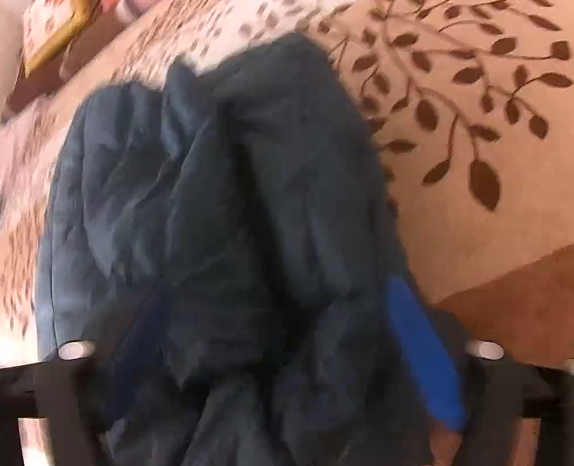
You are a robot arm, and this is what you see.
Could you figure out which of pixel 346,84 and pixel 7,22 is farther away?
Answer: pixel 7,22
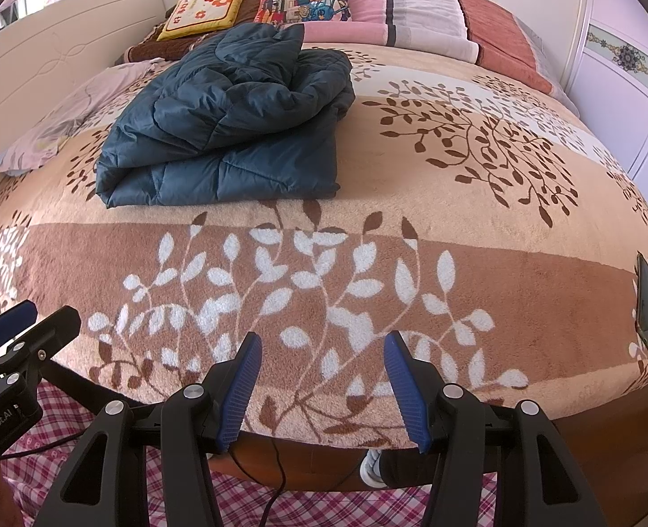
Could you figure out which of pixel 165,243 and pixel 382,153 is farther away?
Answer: pixel 382,153
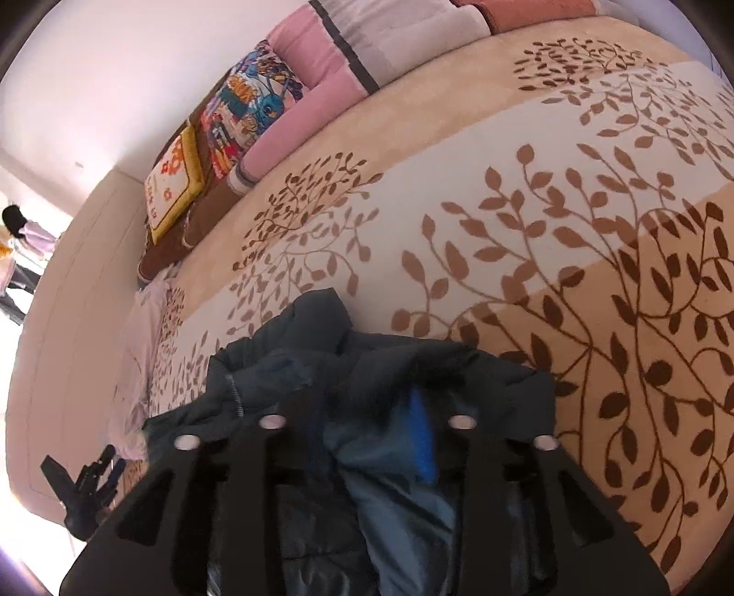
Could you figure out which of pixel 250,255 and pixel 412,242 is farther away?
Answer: pixel 250,255
